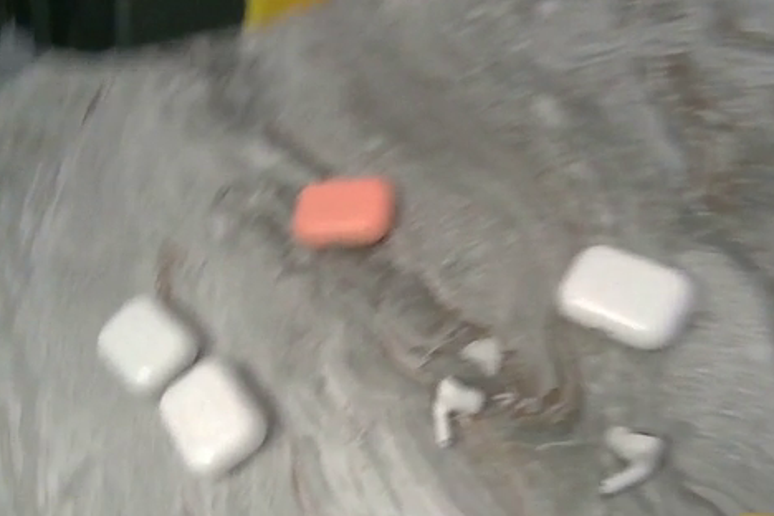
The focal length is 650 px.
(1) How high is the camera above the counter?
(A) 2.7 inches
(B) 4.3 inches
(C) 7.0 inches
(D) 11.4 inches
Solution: (D) 11.4 inches
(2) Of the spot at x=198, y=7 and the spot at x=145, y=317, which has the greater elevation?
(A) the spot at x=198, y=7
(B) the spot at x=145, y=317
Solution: (A) the spot at x=198, y=7
